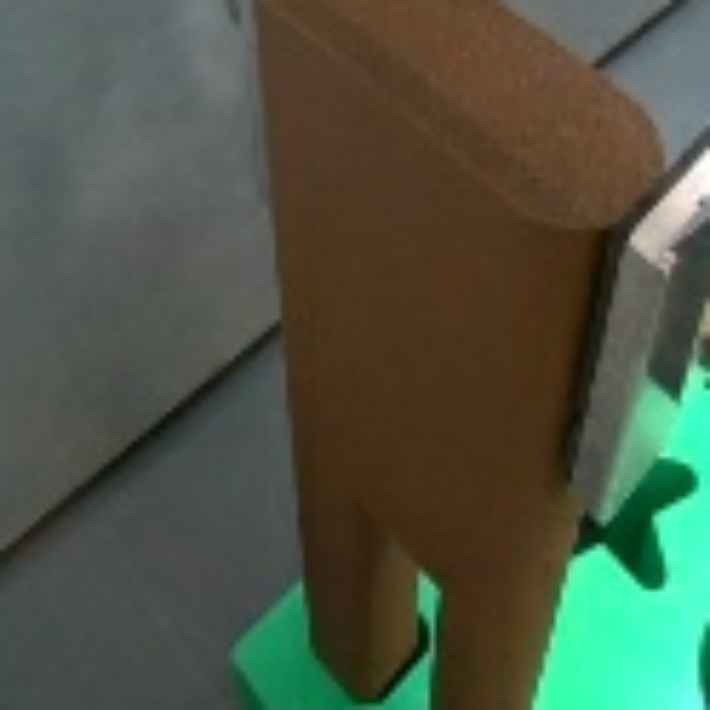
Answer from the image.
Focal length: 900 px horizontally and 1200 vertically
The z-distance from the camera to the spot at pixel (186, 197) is 35.1 cm.
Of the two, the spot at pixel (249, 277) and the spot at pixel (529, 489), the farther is the spot at pixel (249, 277).
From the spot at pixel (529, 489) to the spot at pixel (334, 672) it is 11.7 cm.
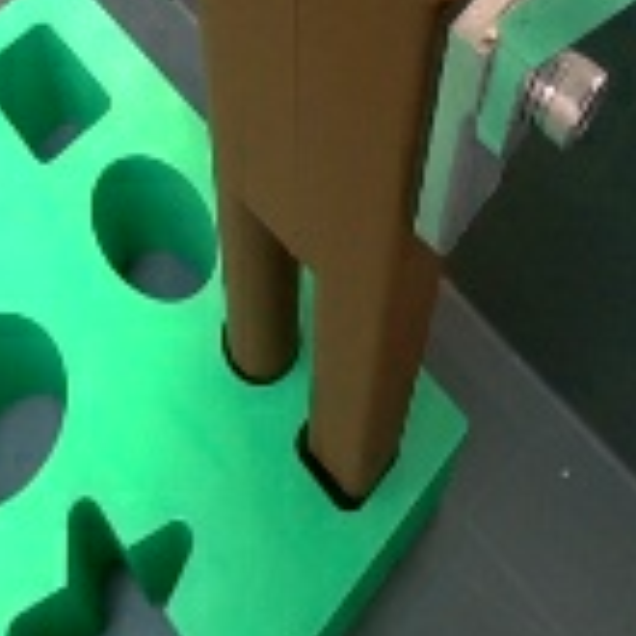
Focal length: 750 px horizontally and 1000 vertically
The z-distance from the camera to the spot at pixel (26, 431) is 28.5 cm.
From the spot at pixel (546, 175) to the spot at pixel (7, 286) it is 19.4 cm.
